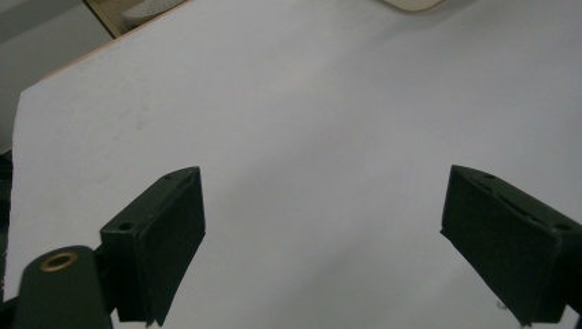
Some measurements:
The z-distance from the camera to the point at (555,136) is 7 in.
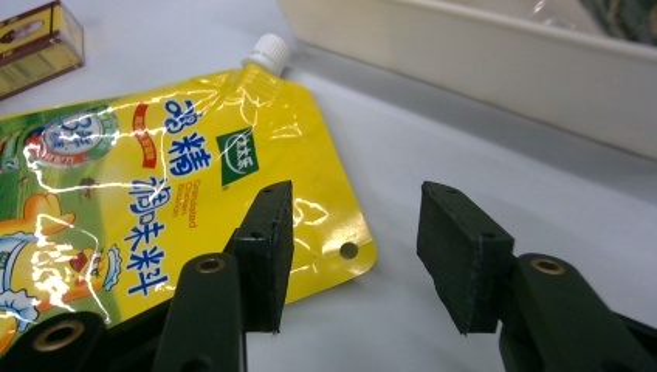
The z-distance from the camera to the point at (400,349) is 5 in.
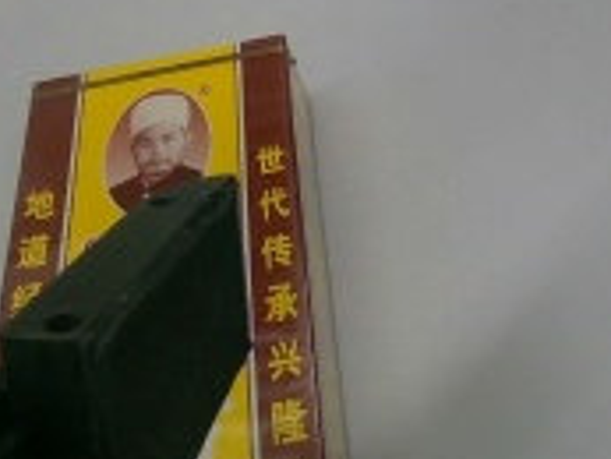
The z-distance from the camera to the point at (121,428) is 3 in.
